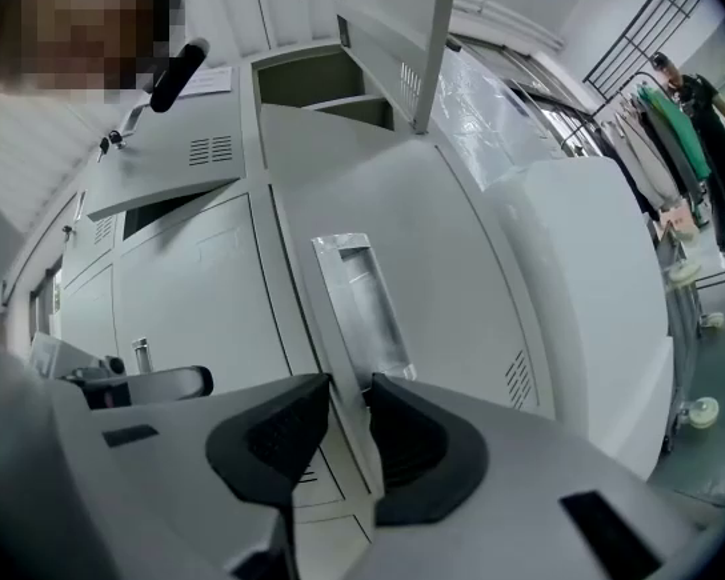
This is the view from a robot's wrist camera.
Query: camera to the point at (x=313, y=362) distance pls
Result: ~20.8 centimeters
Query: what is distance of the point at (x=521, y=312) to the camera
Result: ~23.2 centimeters
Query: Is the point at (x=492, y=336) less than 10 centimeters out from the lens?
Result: no
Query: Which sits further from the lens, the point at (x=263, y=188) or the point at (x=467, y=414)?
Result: the point at (x=263, y=188)
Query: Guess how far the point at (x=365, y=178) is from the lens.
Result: ~24.3 centimeters
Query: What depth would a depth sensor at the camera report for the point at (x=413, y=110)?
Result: ~24.3 centimeters
